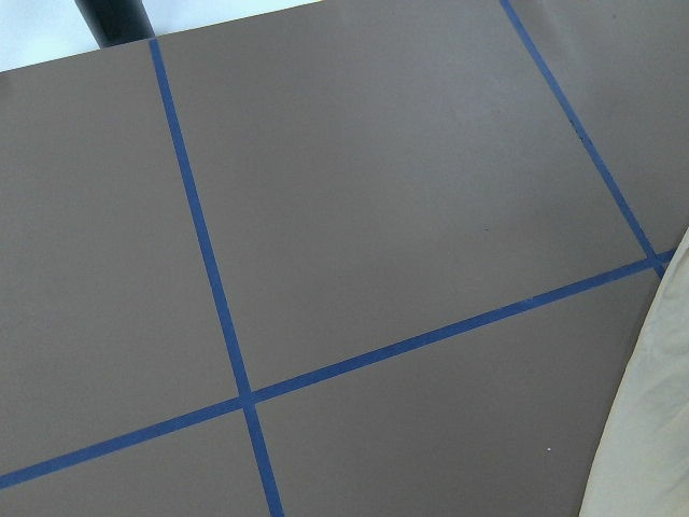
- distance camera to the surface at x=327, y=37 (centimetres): 55.6
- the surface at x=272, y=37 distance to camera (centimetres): 55.2
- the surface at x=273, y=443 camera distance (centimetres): 40.8
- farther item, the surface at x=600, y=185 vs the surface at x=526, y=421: surface at x=600, y=185
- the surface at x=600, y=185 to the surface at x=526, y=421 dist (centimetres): 25.0
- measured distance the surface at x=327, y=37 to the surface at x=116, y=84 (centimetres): 23.1
